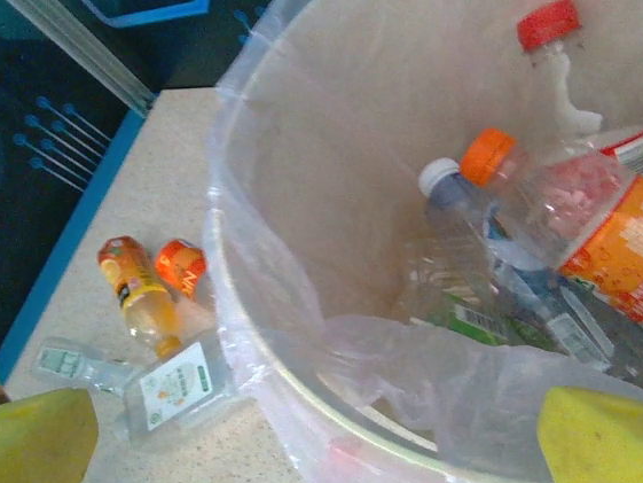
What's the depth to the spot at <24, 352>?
674 millimeters
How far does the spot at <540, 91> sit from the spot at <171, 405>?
435 millimeters
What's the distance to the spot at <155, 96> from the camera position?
862 millimeters
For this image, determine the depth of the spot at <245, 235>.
187 millimeters
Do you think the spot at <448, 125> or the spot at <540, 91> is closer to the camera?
The spot at <540, 91>
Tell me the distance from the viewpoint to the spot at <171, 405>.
464 millimeters
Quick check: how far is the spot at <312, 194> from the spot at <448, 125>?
123 millimeters
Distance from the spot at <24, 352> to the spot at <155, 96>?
509 millimeters
